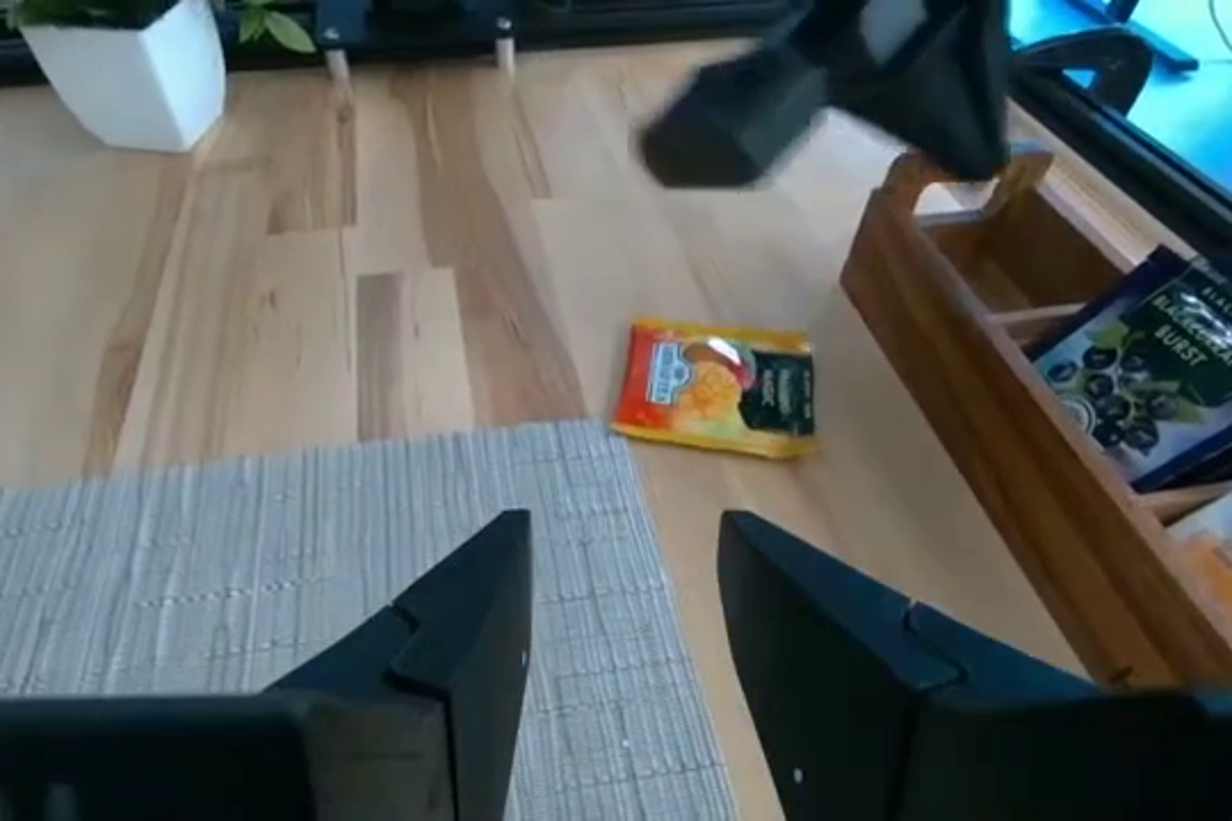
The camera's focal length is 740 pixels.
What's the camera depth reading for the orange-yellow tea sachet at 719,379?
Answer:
around 11.8 inches
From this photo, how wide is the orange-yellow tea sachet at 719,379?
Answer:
around 2.9 inches
